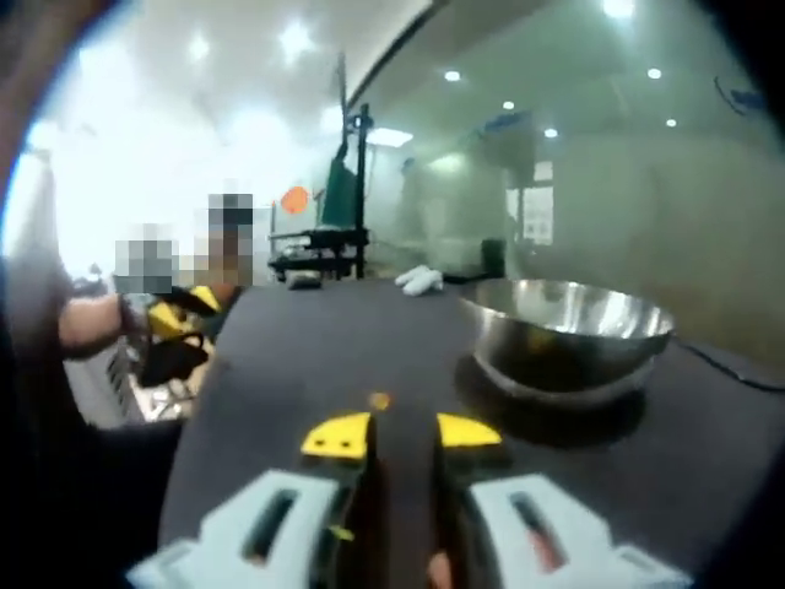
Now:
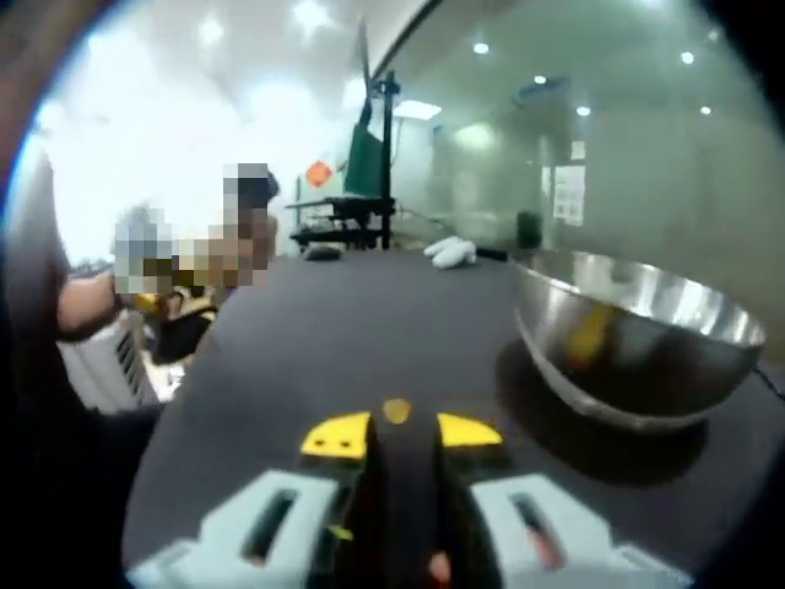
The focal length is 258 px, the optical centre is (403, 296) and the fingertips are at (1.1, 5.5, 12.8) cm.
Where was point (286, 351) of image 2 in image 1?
[286, 367]
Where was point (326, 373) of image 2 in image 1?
[323, 381]
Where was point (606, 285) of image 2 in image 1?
[539, 304]
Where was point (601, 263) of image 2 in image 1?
[535, 286]
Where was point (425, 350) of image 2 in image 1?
[399, 361]
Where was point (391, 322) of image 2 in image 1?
[371, 342]
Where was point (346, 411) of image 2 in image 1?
[346, 412]
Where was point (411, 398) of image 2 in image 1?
[391, 392]
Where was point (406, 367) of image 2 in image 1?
[386, 373]
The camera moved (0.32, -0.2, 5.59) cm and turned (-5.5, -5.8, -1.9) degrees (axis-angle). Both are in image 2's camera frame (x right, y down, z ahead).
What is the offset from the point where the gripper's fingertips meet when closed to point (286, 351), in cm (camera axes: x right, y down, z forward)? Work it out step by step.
In image 1: (286, 367)
Lens distortion: too large to triangulate
Estimated depth ≈ 21.0 cm
Right of the camera ≈ -10.5 cm
Down from the camera ≈ 4.9 cm
From the fingertips = (right, down, depth) - fingertips = (-10.5, 4.9, 21.0) - (1.1, 5.5, 12.8) = (-11.6, -0.6, 8.2) cm
Between the fingers? no
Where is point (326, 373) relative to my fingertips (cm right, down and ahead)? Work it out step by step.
In image 1: (323, 381)
Lens distortion: too large to triangulate
Estimated depth ≈ 18.3 cm
Right of the camera ≈ -5.8 cm
Down from the camera ≈ 5.8 cm
From the fingertips = (right, down, depth) - fingertips = (-5.8, 5.8, 18.3) - (1.1, 5.5, 12.8) = (-6.9, 0.3, 5.5) cm
Between the fingers? no
